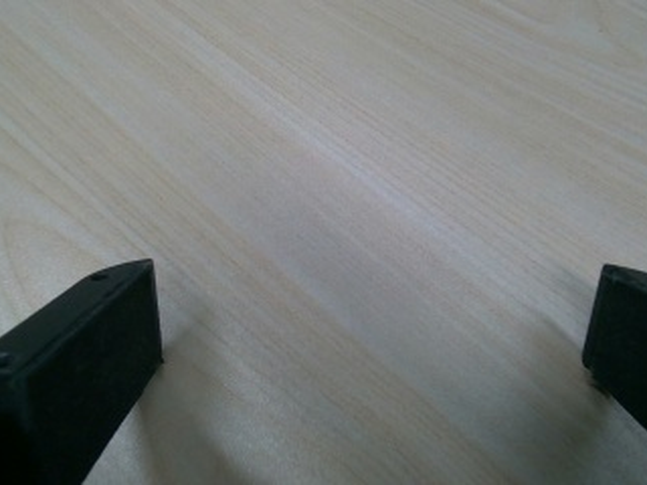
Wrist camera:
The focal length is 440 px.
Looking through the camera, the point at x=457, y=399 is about 0.092 meters away.
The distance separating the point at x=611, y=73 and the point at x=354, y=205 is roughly 0.095 meters.
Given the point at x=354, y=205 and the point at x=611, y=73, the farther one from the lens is the point at x=611, y=73.
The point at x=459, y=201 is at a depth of 0.114 meters.
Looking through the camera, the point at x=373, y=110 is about 0.128 meters away.
